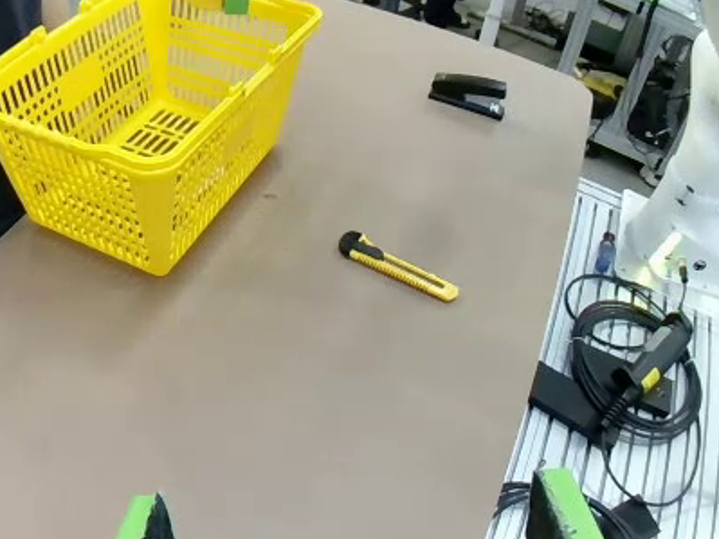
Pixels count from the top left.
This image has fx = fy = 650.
pixel (534, 350) camera depth (meters): 0.680
camera-to-pixel (635, 69) distance (meters): 2.264
how much farther pixel (492, 166) is than pixel (60, 287) (meters): 0.253
depth to pixel (148, 309) (meters): 0.635
pixel (273, 354) depth (meters): 0.625
pixel (692, 244) distance from viewpoint (meters): 0.950
pixel (692, 244) ↔ pixel (60, 287) distance (meters): 0.906
